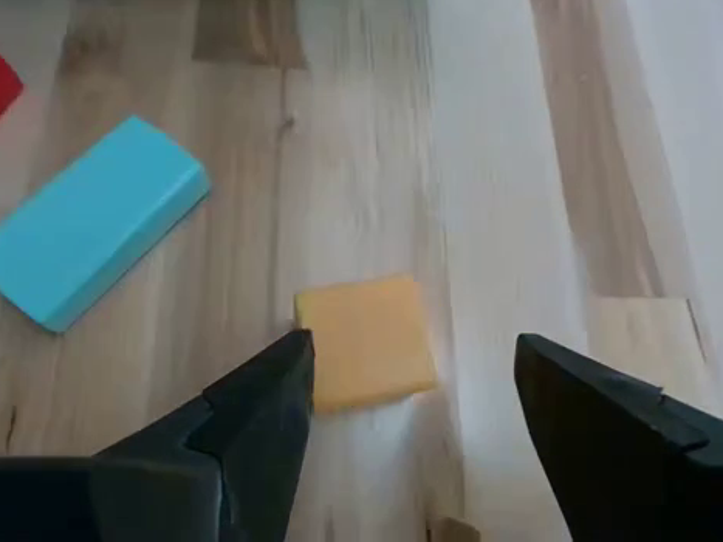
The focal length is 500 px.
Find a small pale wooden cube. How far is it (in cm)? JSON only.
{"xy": [361, 316], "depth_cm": 12.2}
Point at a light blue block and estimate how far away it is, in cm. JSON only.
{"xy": [62, 248], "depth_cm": 13.2}
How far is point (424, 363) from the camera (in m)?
0.120
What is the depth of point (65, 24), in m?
0.175
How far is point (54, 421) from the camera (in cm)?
13.1
